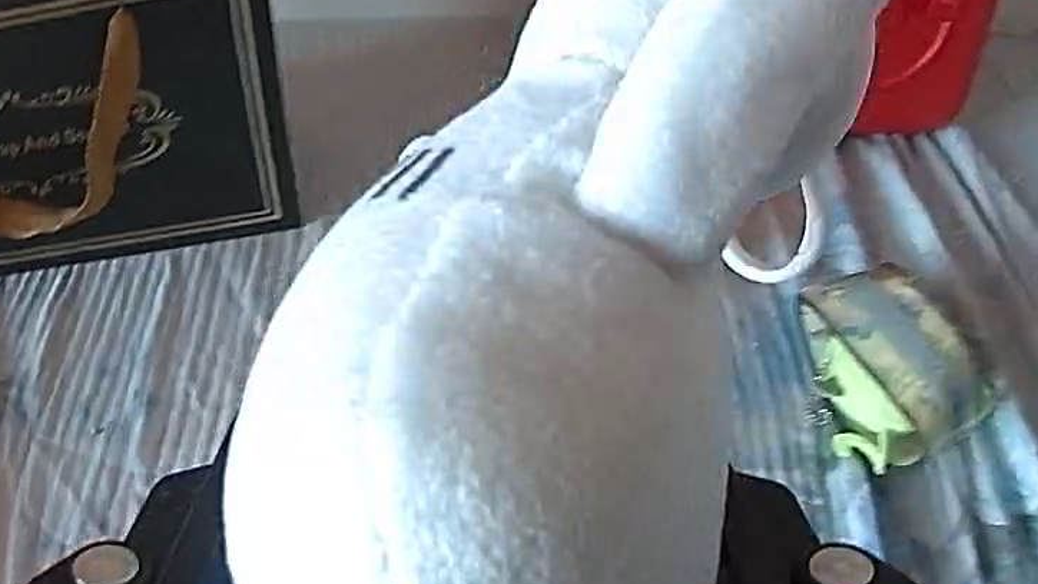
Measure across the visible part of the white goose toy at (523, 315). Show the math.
Physical size ≈ 4.1 cm
Edges: (307, 255), (732, 374)
Size in pixels = √((732 − 307)² + (374 − 255)²) = 441 px
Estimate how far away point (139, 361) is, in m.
0.422
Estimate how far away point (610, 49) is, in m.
0.091
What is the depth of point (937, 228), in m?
0.483
